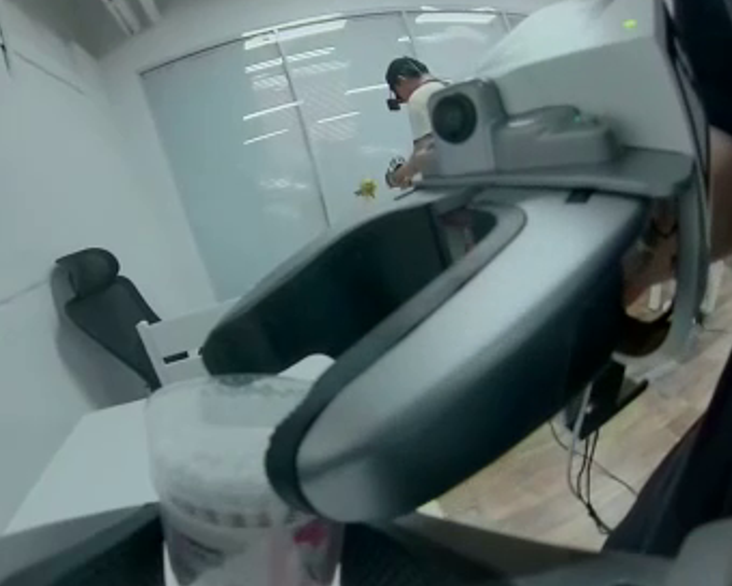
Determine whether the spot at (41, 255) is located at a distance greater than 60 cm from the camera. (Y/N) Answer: Y
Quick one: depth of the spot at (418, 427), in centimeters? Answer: 7.4 cm
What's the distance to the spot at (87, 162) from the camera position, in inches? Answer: 50.2 in
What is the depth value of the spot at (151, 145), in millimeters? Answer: 2023 mm
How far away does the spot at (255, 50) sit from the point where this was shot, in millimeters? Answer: 2184 mm
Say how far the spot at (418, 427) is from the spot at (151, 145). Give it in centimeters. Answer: 275.6 cm
